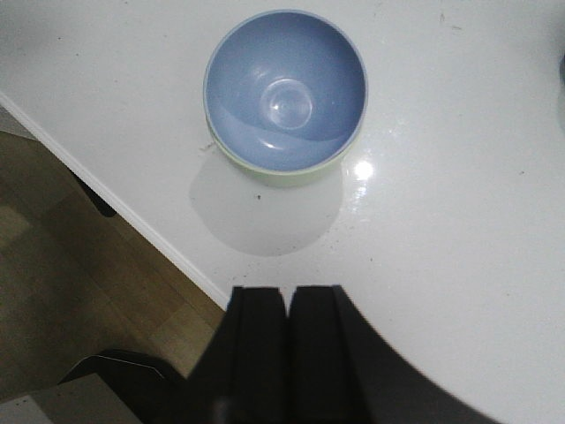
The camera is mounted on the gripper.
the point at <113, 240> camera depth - 45 inches
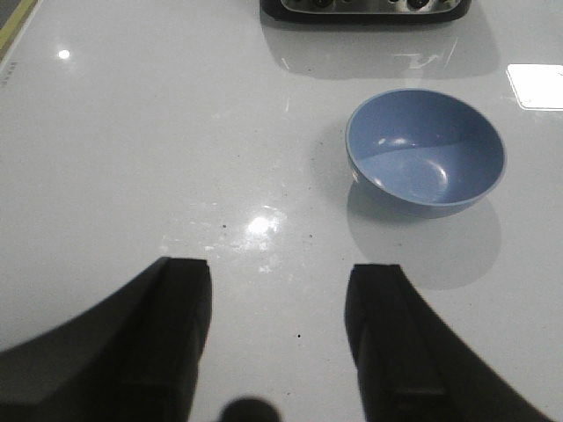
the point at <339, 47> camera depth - 21 inches
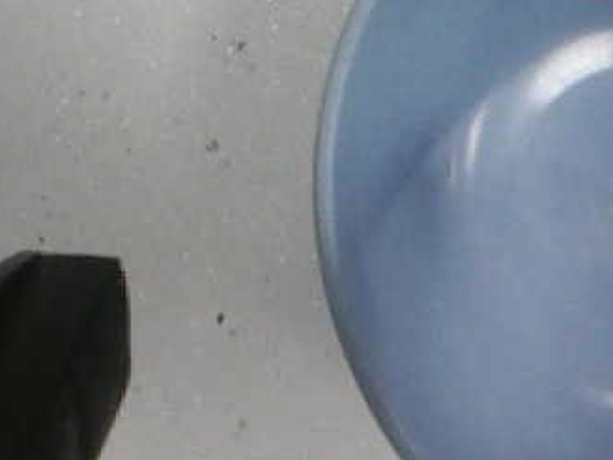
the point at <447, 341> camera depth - 8 inches
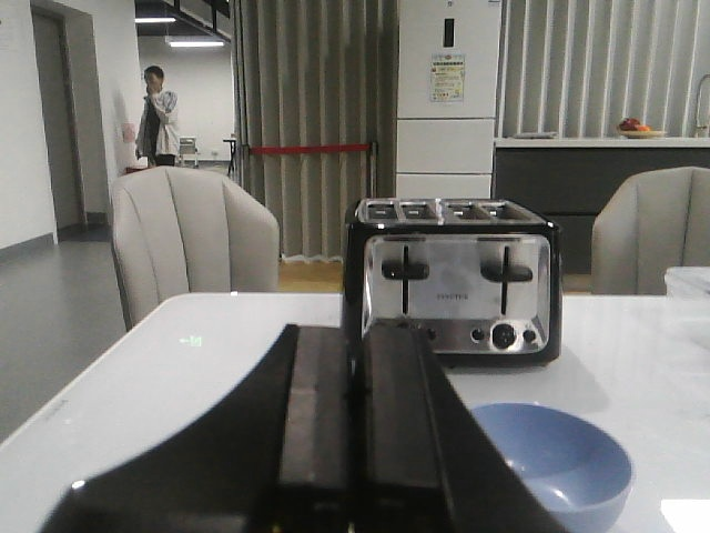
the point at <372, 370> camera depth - 4 inches
